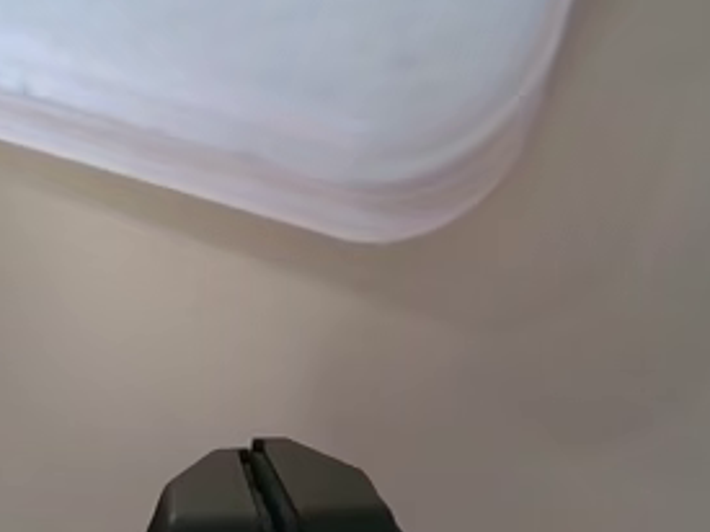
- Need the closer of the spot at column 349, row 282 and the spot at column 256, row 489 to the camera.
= spot at column 256, row 489
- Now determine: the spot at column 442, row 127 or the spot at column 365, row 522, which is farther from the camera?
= spot at column 442, row 127
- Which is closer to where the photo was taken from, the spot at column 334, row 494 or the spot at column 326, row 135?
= spot at column 334, row 494
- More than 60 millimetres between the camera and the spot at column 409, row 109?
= yep
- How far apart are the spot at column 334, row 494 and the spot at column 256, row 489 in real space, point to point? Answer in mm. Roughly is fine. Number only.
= 7
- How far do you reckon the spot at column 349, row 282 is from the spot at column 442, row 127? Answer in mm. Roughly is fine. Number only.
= 29
